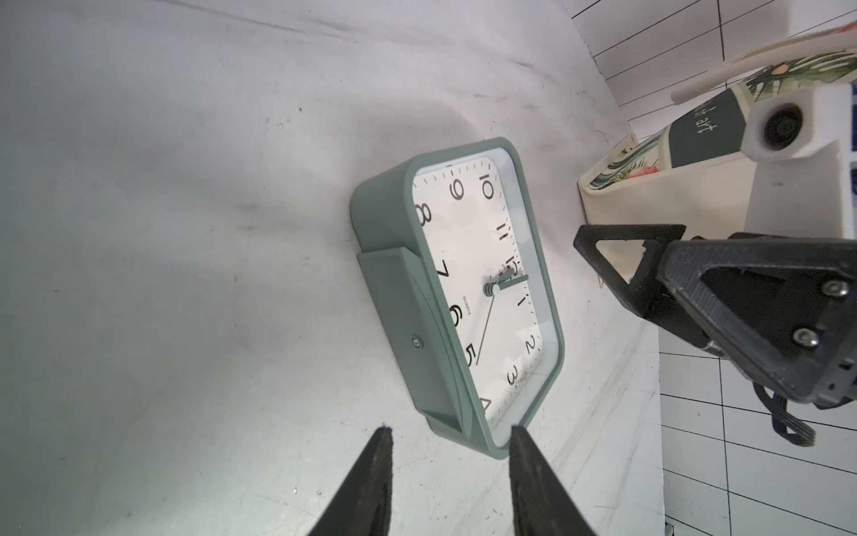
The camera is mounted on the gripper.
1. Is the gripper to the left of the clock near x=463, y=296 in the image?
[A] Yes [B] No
[A]
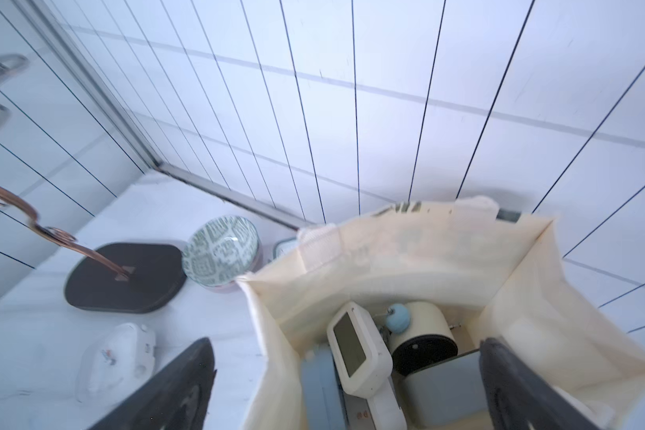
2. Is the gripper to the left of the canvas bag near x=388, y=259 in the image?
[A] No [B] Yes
[B]
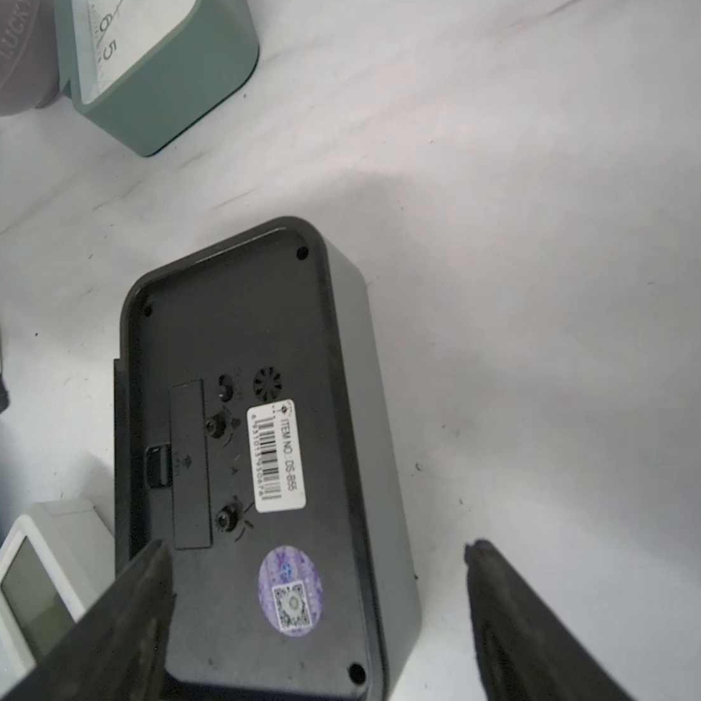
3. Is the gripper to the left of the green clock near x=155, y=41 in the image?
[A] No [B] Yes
[A]
